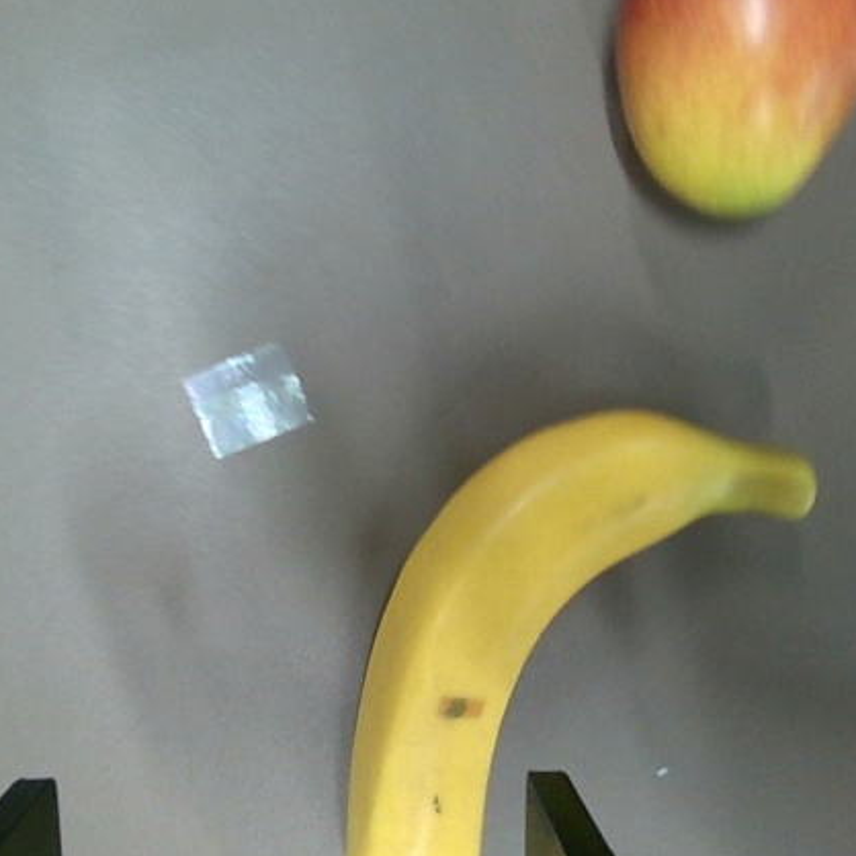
Input: What vertical correction in the tool frame aligns the tool tip with the banana located at (504, 672)? Tell me briefly.
Output: Approximately 0.015 m up.
Input: left/right + up/down from the tool axis to the mango-like fruit located at (742, 97)
Tell me briefly.
Output: 0.096 m to the right and 0.147 m up.
Input: How far do the fingertips need to slide left or right to match up with the banana located at (504, 672)? Answer in a sentence.
Output: It's 0.049 m to the right.
